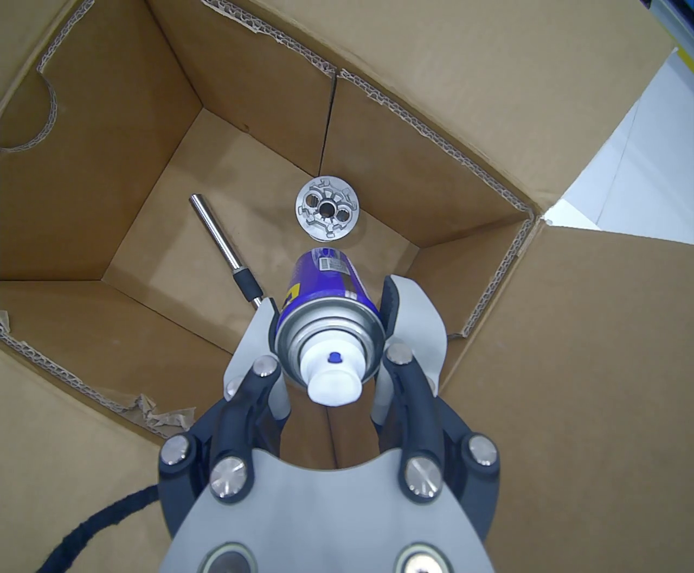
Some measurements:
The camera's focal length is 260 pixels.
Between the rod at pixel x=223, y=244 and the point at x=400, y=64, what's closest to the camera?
the point at x=400, y=64
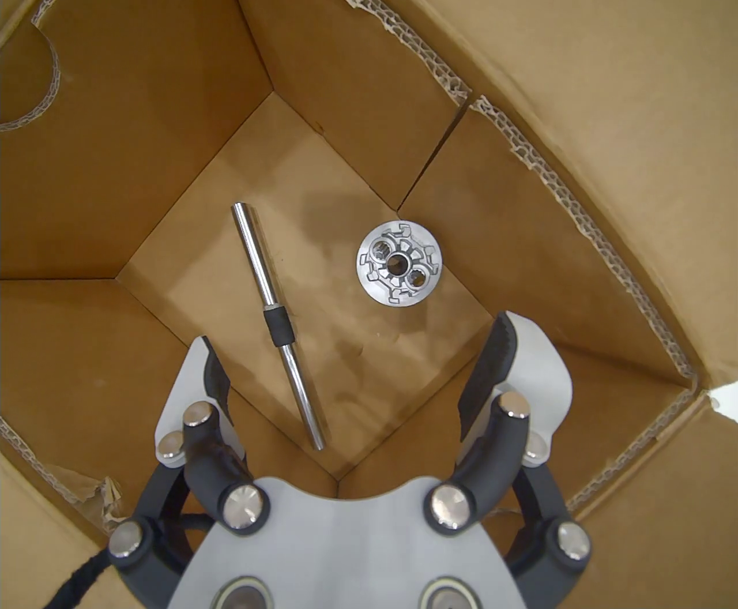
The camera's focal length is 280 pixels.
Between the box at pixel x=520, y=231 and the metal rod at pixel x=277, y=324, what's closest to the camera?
the box
